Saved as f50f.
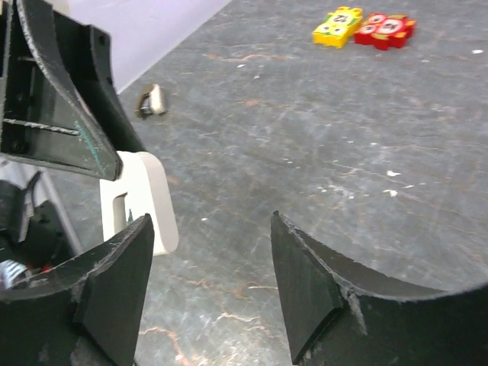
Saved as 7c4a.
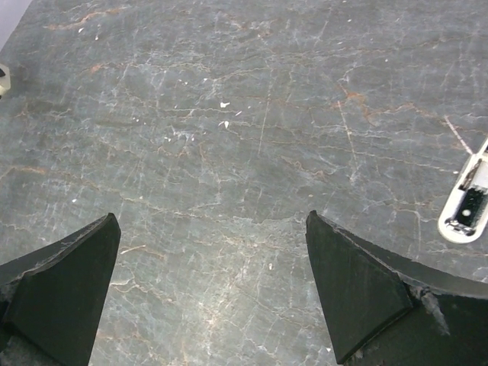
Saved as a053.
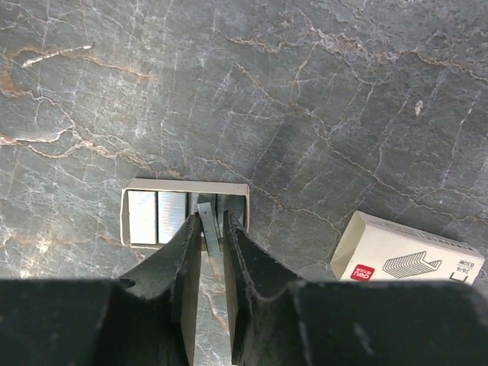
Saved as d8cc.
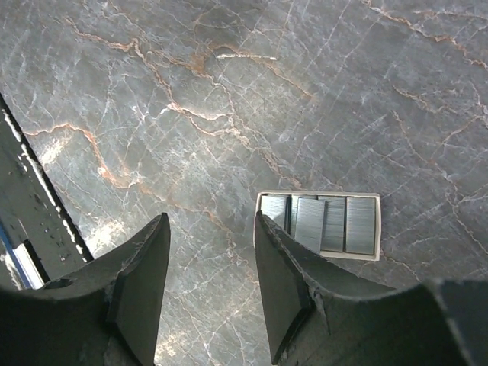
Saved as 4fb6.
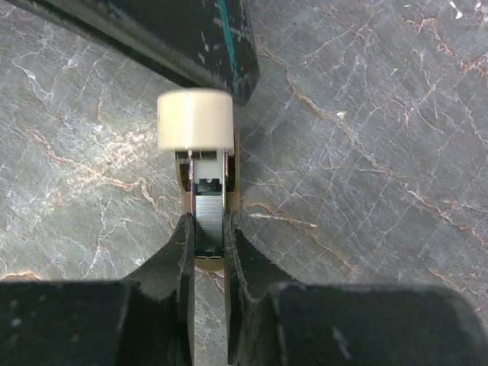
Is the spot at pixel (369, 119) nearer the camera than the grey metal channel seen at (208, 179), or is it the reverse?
the grey metal channel seen at (208, 179)

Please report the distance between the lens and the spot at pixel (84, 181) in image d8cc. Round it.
approx. 21 centimeters

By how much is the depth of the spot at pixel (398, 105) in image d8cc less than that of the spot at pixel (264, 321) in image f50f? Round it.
18 centimeters

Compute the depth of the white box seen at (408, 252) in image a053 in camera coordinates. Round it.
approx. 15 centimeters

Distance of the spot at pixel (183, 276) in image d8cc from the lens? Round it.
approx. 20 centimeters

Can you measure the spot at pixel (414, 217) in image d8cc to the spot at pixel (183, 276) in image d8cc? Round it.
approx. 13 centimeters

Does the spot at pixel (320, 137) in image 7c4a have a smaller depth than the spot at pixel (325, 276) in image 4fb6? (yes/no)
no

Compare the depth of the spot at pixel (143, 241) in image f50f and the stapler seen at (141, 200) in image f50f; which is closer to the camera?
the spot at pixel (143, 241) in image f50f

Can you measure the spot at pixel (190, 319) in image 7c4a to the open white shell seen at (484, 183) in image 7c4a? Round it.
approx. 27 centimeters

